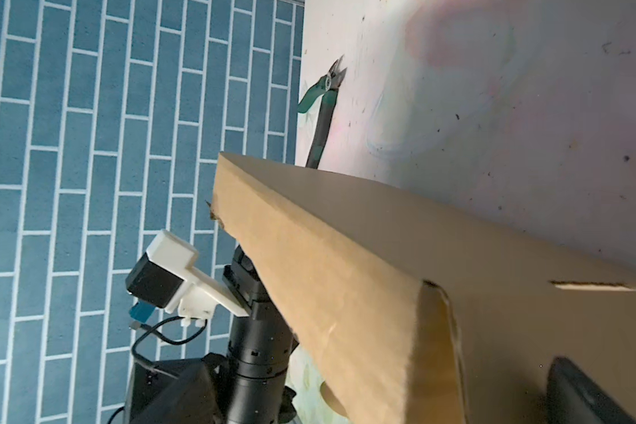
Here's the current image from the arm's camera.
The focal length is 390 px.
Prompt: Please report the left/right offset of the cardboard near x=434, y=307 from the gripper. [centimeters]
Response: right by 1.5 centimeters

